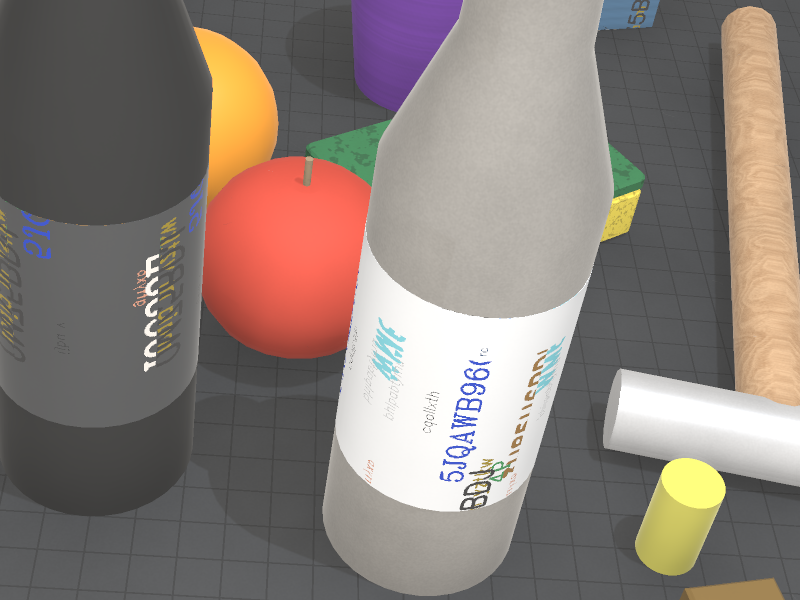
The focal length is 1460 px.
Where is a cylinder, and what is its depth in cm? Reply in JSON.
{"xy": [679, 516], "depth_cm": 43.6}
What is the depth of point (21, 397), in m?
0.413
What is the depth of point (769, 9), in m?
0.721
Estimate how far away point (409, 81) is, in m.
0.600
